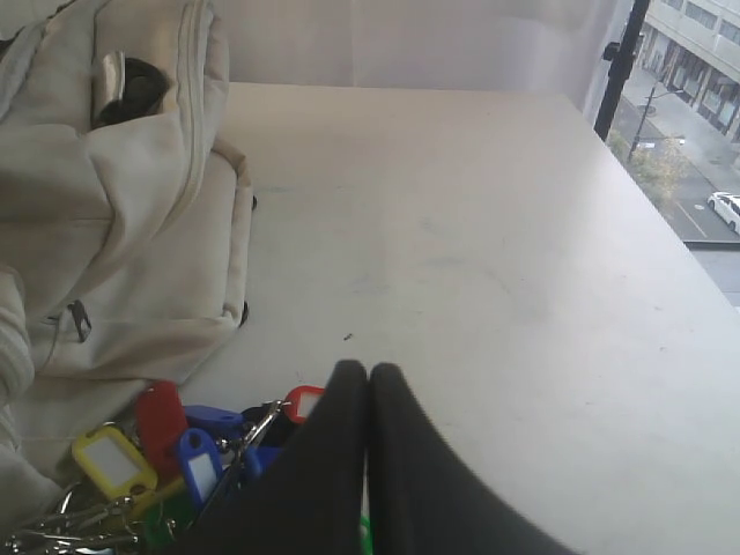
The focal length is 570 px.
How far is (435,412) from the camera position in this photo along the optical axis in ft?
1.011

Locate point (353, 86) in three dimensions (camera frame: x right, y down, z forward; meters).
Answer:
(-0.020, -0.222, 0.756)

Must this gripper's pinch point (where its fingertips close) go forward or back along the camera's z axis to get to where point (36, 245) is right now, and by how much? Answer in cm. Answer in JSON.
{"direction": "forward", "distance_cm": 8.5}

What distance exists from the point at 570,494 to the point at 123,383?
0.753 ft

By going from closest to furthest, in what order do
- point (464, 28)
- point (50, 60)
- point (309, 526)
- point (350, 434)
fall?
point (309, 526) → point (350, 434) → point (50, 60) → point (464, 28)

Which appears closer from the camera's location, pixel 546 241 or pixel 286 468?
pixel 286 468

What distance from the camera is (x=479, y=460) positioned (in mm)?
284

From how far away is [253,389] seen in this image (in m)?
0.318

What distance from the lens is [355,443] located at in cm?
8.6

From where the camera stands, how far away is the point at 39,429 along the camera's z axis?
279 millimetres

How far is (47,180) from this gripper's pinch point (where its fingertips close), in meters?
0.149

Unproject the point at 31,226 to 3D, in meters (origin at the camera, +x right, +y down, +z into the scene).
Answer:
(-0.119, -0.010, 0.204)

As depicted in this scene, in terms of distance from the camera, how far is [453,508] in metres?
0.069

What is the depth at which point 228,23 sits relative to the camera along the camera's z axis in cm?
71.2

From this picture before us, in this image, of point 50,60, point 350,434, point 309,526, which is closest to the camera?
point 309,526

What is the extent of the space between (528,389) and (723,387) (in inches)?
4.37

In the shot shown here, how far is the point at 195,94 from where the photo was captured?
0.280 meters

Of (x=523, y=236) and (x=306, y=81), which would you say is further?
(x=306, y=81)

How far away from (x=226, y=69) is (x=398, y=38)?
1.479ft

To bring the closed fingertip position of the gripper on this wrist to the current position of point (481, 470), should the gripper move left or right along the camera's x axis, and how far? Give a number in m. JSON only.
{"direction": "right", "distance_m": 0.056}

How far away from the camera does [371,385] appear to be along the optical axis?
0.342ft

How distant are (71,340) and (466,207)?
1.021ft

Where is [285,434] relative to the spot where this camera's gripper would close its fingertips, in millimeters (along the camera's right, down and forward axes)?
(-42, 59, 169)

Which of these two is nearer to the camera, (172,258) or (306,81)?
(172,258)

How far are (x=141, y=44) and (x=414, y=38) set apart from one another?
19.18 inches

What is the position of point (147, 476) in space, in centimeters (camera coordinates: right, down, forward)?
(-10.0, 10.1, 25.9)
